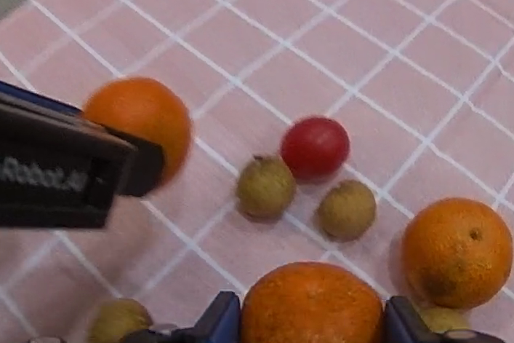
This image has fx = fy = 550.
Input: Measured side to side, is the red cherry tomato located at column 315, row 146 larger than 0.01 meters? Write 1 for yes and 0 for no.
Output: 1
Input: Which of the orange located at column 312, row 320 and the red cherry tomato located at column 315, row 146 is at the greater distance from the camera? Answer in a sentence.
Output: The red cherry tomato, it's more distant.
Input: What distance separates the orange located at column 312, row 320 from the red cherry tomato located at column 315, row 146? Tell me briefly.
Output: About 0.12 meters apart.
